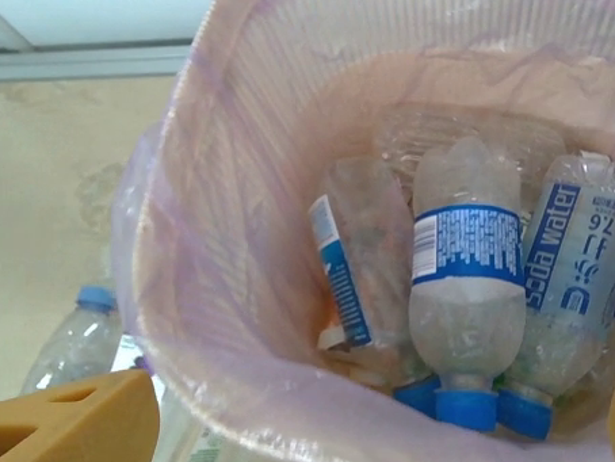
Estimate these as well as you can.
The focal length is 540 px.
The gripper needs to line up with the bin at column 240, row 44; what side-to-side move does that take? left by 6.8 cm
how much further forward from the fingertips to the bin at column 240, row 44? approx. 18.6 cm
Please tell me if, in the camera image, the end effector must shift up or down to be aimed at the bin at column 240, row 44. up
